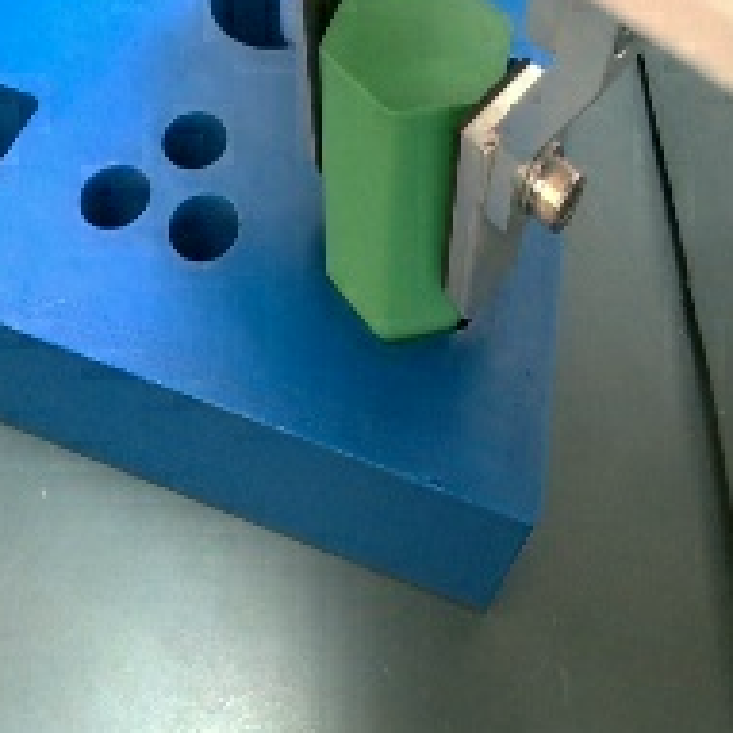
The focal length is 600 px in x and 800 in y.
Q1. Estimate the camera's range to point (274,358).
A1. The depth is 145 millimetres.

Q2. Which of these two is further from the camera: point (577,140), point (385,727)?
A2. Point (577,140) is the more distant one.

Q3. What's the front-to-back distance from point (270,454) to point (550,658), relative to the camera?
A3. Around 23 millimetres deeper.

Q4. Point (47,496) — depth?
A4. Estimated at 179 millimetres.

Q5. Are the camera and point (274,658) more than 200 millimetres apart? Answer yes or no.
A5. No.

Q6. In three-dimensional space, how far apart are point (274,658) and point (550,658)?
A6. 76 millimetres or so.

